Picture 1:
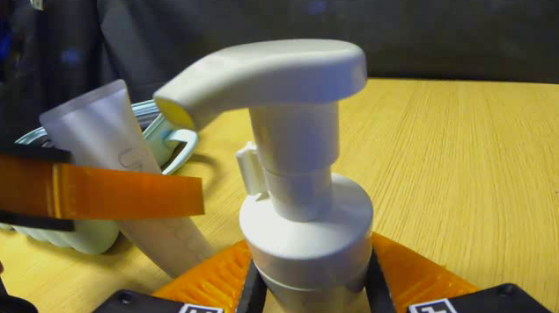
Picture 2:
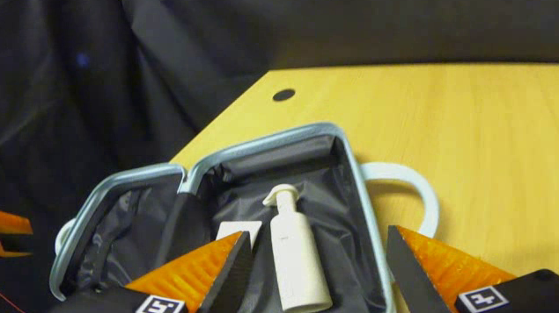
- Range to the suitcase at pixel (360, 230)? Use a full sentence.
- The suitcase at pixel (360, 230) appears at a camera distance of 11.2in.
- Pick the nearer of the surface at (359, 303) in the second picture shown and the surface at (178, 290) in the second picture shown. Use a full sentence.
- The nearer to the camera, of the surface at (359, 303) in the second picture shown and the surface at (178, 290) in the second picture shown, is the surface at (178, 290) in the second picture shown.
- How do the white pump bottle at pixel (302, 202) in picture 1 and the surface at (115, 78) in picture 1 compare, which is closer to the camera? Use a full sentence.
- Of the surface at (115, 78) in picture 1 and the white pump bottle at pixel (302, 202) in picture 1, the one nearer the lens is the white pump bottle at pixel (302, 202) in picture 1.
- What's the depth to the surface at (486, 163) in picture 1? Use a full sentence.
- Looking through the camera, the surface at (486, 163) in picture 1 is about 10.0in away.
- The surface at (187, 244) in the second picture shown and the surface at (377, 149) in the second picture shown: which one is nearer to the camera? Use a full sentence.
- Out of the surface at (187, 244) in the second picture shown and the surface at (377, 149) in the second picture shown, closest to the camera is the surface at (187, 244) in the second picture shown.
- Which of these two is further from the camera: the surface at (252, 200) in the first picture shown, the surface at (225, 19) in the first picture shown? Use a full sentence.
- Given the surface at (252, 200) in the first picture shown and the surface at (225, 19) in the first picture shown, the farther one from the lens is the surface at (225, 19) in the first picture shown.
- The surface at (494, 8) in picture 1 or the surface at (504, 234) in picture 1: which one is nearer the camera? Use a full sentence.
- Between the surface at (494, 8) in picture 1 and the surface at (504, 234) in picture 1, the one more in the foreground is the surface at (504, 234) in picture 1.
